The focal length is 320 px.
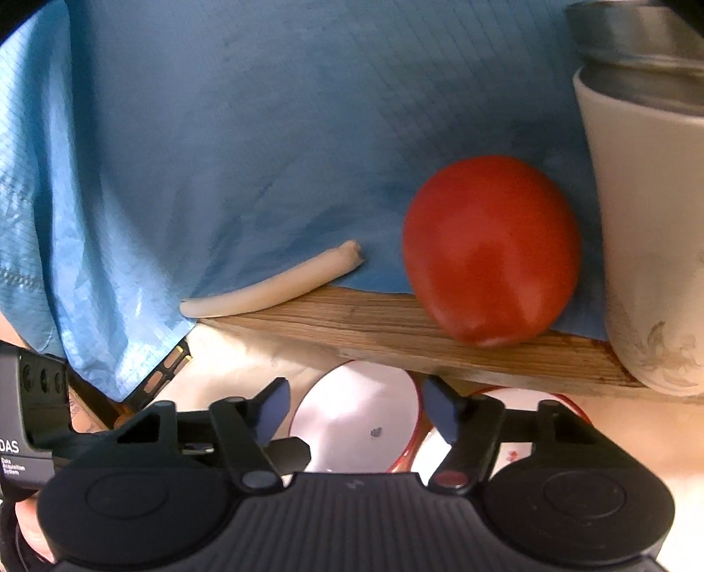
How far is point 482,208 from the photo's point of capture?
9.0 centimetres

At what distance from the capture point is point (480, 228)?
0.300 feet

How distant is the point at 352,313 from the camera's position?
0.622 feet

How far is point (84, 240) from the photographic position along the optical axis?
213mm

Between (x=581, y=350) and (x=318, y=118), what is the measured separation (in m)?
0.156

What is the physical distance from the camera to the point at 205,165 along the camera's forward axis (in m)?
0.210

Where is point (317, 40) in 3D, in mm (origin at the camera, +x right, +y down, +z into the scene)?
(-16, -108, 100)

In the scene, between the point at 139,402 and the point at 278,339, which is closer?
the point at 278,339

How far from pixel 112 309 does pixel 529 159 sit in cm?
38.6

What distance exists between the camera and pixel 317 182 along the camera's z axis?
0.610 ft

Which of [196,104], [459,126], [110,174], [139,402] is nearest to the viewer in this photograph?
[459,126]

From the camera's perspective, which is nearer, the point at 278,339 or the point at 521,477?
the point at 521,477

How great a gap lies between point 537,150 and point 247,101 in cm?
15.5

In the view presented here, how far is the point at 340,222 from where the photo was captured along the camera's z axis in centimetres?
20.5

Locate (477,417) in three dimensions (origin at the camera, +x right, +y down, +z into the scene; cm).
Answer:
(3.3, 3.1, 8.0)

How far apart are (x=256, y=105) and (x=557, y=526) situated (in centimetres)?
21.1

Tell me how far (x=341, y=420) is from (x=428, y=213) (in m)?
0.154

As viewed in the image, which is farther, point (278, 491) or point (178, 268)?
point (178, 268)

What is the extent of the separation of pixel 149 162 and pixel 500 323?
287 millimetres

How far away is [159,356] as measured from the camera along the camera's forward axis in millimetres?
352

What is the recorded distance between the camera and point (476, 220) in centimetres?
9.2

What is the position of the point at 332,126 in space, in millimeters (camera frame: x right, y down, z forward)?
(-12, -87, 143)

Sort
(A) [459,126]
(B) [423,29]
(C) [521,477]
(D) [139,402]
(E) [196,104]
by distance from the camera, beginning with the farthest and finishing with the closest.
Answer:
(D) [139,402], (E) [196,104], (A) [459,126], (B) [423,29], (C) [521,477]
